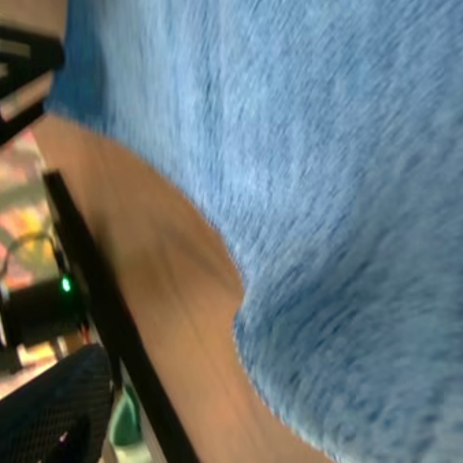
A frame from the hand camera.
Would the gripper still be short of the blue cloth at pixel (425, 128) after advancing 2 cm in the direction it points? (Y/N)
N
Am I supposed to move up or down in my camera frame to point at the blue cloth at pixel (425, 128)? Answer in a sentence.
To be aimed dead at the blue cloth at pixel (425, 128), I should move in my camera view up.
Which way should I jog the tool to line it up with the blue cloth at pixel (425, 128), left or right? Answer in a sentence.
Measured against the claw, the blue cloth at pixel (425, 128) lies right.
